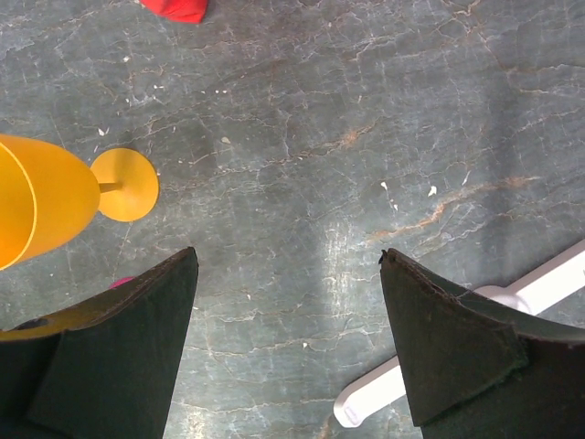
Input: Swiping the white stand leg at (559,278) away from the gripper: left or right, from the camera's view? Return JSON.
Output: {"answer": "right"}
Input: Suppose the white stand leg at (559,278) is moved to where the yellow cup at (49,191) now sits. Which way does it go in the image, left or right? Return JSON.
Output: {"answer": "left"}
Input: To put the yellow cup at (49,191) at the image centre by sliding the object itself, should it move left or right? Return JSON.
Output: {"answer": "right"}
